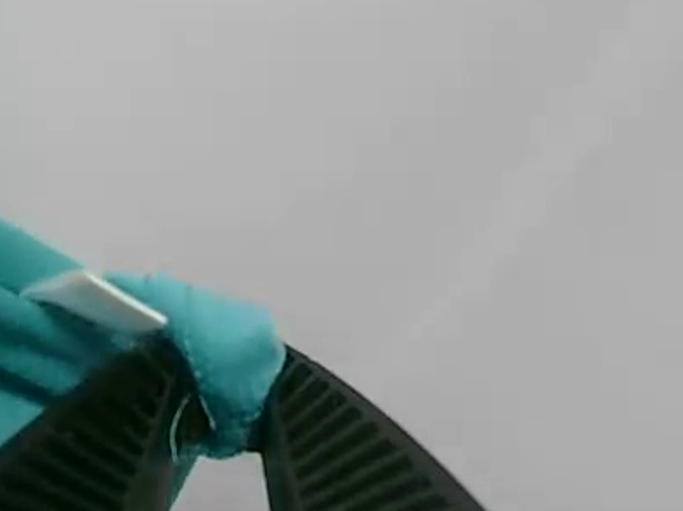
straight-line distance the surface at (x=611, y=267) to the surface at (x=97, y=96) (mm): 415
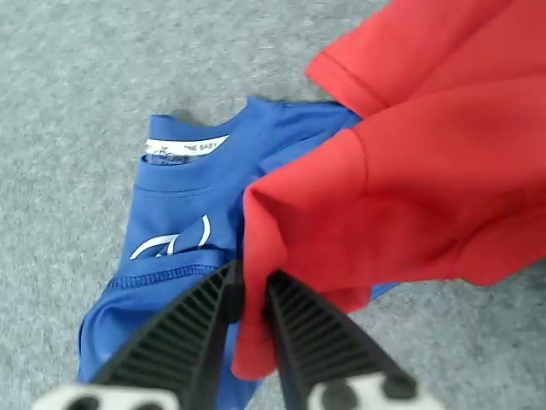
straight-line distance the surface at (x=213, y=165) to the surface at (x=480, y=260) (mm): 170
